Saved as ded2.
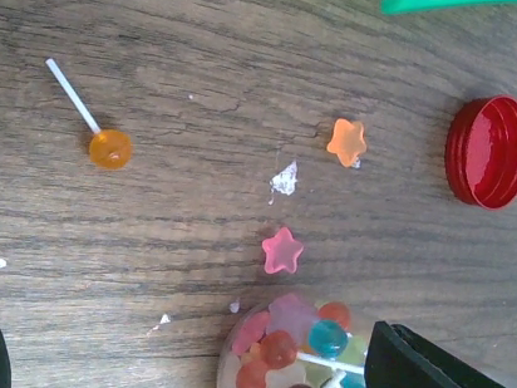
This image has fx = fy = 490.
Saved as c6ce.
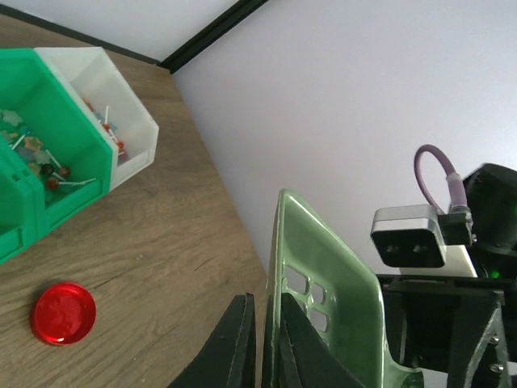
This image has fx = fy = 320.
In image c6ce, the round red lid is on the left.
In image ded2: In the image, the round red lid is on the right.
